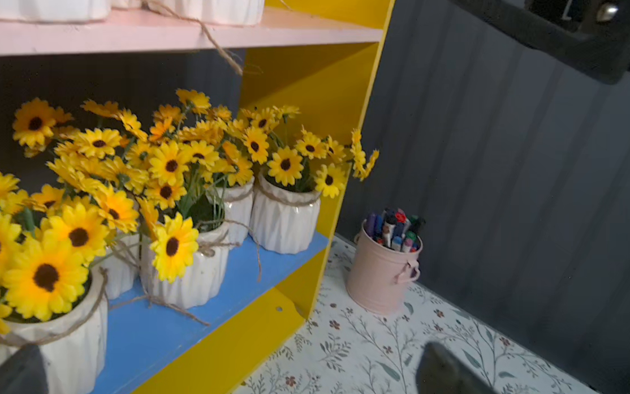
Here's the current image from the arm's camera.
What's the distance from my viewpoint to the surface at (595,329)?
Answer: about 0.729 m
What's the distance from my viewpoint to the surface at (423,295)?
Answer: about 0.761 m
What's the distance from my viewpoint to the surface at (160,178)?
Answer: about 0.307 m
